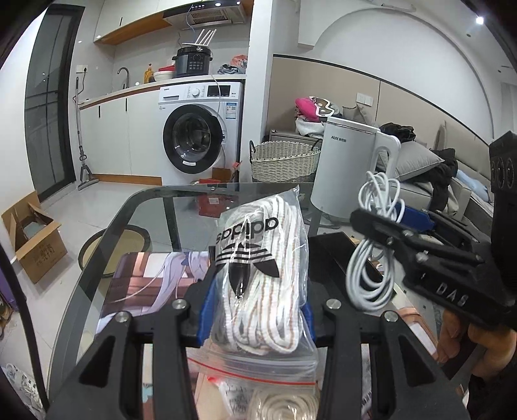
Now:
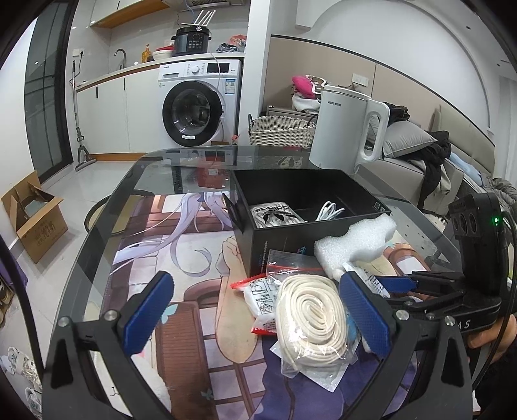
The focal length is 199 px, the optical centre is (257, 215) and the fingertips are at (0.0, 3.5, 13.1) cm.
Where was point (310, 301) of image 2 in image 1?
[284, 409]
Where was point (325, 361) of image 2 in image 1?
out of view
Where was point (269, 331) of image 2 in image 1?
out of view
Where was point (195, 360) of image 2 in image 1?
out of view
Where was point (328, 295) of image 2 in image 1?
[305, 400]
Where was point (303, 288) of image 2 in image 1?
[278, 396]
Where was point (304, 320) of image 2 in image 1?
out of view
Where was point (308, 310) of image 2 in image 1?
[280, 417]
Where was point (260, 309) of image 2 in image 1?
[233, 410]
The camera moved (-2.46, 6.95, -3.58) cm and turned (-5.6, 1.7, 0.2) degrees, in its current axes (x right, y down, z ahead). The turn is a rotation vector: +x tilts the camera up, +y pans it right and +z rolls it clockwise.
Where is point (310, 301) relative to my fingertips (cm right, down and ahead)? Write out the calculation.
Match in image 1: (284, 409)
Lens distortion: too large to triangulate
Depth by eye ≈ 14.7 cm
Right of the camera ≈ 4.3 cm
Down from the camera ≈ 7.1 cm
Offset = (right, down, depth) − fingertips = (4.3, 7.1, 14.7) − (0.0, 3.5, 13.1) = (4.3, 3.6, 1.6) cm
Is that point where the fingertips would close? no
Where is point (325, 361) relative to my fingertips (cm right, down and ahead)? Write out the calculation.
Match in image 1: out of view, so can't triangulate
Depth by eye ≈ 11.1 cm
Right of the camera ≈ 5.0 cm
Down from the camera ≈ 10.8 cm
Offset = (right, down, depth) − fingertips = (5.0, 10.8, 11.1) − (0.0, 3.5, 13.1) = (5.0, 7.3, -2.0) cm
Is that point where the fingertips would close? no
